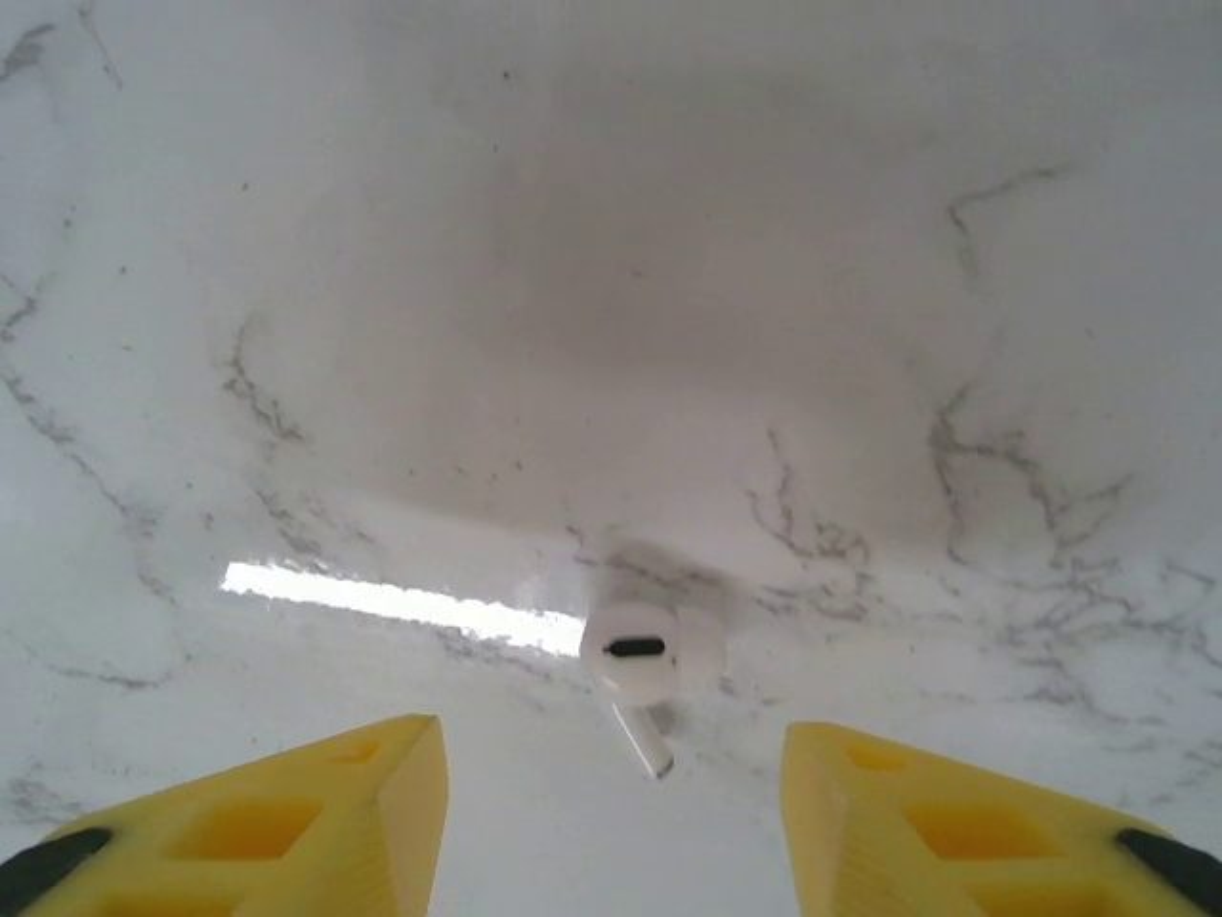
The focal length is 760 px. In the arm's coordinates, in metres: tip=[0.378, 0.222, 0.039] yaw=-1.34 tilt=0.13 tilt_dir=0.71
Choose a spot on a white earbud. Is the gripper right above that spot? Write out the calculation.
White earbud: pixel (652, 654)
Where the gripper would land: (621, 668)
Error right in the picture ≈ 0.004 m
Error up in the picture ≈ 0.002 m
Picture right, in the arm's axes = (cos(yaw), sin(yaw)) = (cos(-1.34), sin(-1.34)) = (0.229, -0.973)
Picture up, in the arm's axes = (-sin(yaw), cos(yaw)) = (0.973, 0.229)
Move = error right × picture right + error up × picture up = 0.004 × (0.229, -0.973) + 0.002 × (0.973, 0.229) = (0.003, -0.003) m
Goal = tip + move = (0.378, 0.222) + (0.003, -0.003) = (0.381, 0.219) m
Length of the move = √(0.003² + (-0.003)²) = 0.004 m
Lined up (within 0.02 m)? 0.004 < 0.02, so yes
